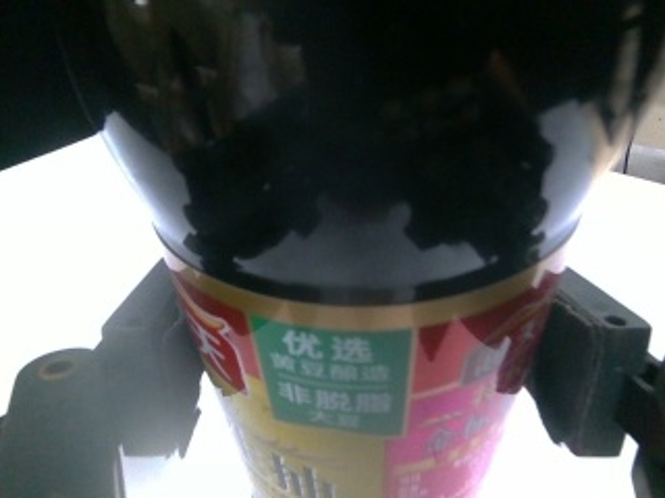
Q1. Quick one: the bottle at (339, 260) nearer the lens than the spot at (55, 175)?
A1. Yes.

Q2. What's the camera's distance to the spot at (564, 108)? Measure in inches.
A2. 1.3

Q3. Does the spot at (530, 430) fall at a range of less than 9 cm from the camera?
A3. No.

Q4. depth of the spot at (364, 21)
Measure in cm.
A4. 2.7

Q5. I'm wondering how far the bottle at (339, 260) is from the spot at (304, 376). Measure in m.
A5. 0.015

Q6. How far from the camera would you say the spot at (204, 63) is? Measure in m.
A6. 0.031

